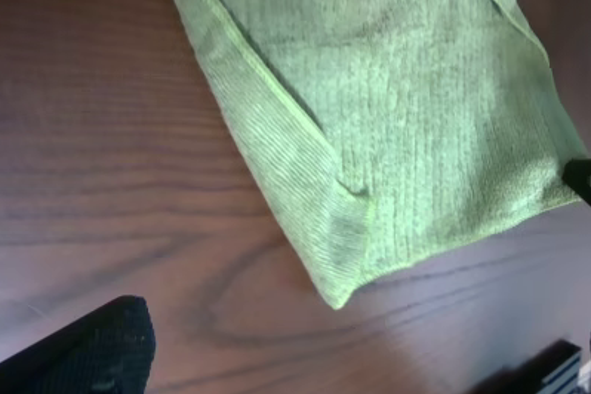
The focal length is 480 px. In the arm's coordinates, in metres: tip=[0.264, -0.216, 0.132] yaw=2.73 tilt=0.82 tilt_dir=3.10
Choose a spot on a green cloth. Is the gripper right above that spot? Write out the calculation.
Green cloth: at (371, 55)
Spot straight below the gripper: (113, 179)
Offset right in the picture ≈ 0.136 m
Offset up in the picture ≈ 0.051 m
Picture right, in the arm's axes = (cos(yaw), sin(yaw)) = (cos(2.73), sin(2.73)) = (-0.916, 0.400)
Picture up, in the arm's axes = (-sin(yaw), cos(yaw)) = (-0.400, -0.916)
Move = offset right * picture right + offset up * picture up = 0.136 * (-0.916, 0.400) + 0.051 * (-0.400, -0.916) = (-0.145, 0.008) m
Target = tip + move = (0.264, -0.216) + (-0.145, 0.008) = (0.119, -0.208) m
Distance to move = sqrt((-0.145)^2 + 0.008^2) = 0.145 m
Lined up (within 0.02 m)? 0.145 >= 0.02, so no
